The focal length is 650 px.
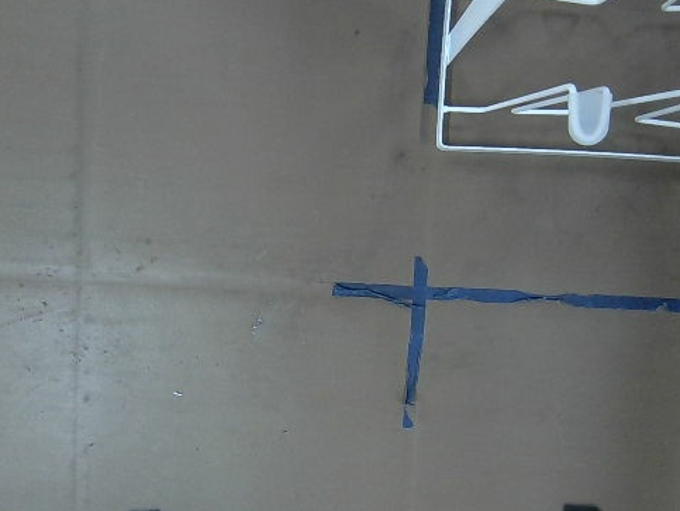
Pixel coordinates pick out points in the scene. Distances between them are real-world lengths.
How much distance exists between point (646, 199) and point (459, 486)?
0.828 feet

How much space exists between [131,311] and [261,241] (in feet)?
0.361

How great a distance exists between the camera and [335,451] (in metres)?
0.490

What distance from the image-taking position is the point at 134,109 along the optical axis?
472 millimetres

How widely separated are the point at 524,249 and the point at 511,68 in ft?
0.426

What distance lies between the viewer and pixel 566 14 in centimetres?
47.7

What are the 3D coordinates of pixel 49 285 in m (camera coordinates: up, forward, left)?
(-0.022, 0.476, 0.215)

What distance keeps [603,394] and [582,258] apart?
0.104 metres

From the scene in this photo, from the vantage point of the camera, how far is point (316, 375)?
486 mm

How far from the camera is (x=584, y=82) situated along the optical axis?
48.0 centimetres

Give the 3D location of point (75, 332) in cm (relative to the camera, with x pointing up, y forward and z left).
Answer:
(-5.8, 47.9, 19.8)

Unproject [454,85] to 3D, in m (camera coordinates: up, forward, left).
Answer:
(0.121, 0.478, -0.081)

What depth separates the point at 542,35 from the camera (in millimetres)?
478

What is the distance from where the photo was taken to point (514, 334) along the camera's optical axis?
1.605ft

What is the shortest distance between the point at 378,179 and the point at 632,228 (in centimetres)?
18.9

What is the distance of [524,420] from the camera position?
49.3cm

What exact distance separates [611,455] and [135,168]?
1.357 ft

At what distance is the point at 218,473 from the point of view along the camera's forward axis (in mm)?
488
